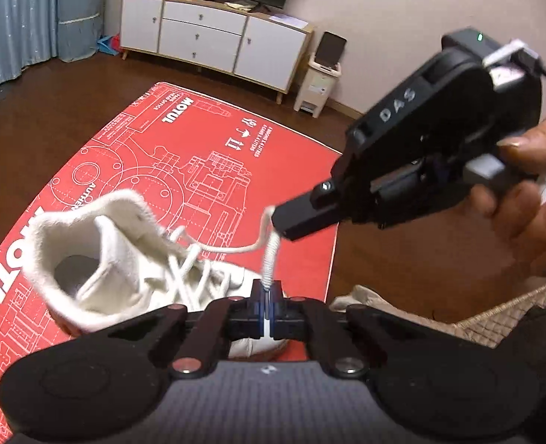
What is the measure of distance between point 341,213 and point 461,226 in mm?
1980

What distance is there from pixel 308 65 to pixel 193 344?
1805mm

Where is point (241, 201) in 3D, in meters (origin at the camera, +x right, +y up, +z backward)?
(-0.042, 0.028, -0.364)

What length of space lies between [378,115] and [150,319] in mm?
121

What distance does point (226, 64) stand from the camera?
5.335ft

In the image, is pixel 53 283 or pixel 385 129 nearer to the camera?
pixel 385 129

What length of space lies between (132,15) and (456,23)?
224.9 centimetres

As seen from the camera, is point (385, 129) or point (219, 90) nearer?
point (385, 129)

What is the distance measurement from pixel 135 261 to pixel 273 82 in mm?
1774

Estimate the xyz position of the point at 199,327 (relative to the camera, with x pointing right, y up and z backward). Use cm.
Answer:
(-2.3, -3.3, -7.9)

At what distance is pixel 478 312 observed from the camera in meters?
1.216

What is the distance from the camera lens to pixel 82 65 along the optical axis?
153.7 cm

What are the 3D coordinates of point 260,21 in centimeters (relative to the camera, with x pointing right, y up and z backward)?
(-7.0, 120.2, -134.4)

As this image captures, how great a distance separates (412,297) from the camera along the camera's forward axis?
115.6cm

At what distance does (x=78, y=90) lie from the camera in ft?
4.440

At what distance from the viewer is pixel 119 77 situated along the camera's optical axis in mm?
1538

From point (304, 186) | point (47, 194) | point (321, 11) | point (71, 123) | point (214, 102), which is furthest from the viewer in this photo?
point (321, 11)

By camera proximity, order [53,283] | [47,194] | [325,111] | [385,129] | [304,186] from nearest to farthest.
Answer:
1. [385,129]
2. [53,283]
3. [47,194]
4. [304,186]
5. [325,111]

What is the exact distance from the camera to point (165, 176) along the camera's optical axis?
348mm

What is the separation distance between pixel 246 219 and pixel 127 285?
21.5 centimetres

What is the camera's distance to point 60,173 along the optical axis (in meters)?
0.292

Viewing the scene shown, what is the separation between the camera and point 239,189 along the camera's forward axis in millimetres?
375
